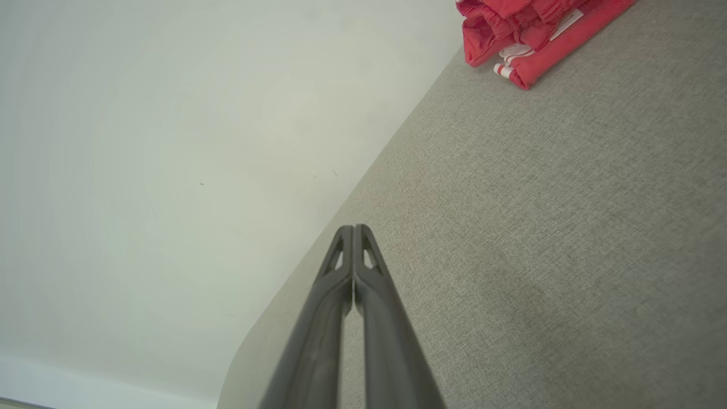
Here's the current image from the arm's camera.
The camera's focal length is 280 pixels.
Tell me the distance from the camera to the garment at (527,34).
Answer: 217 mm
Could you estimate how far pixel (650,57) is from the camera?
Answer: 159 mm
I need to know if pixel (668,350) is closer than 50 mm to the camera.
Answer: no
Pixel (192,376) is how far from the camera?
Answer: 1024 mm
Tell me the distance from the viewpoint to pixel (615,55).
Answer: 179 mm
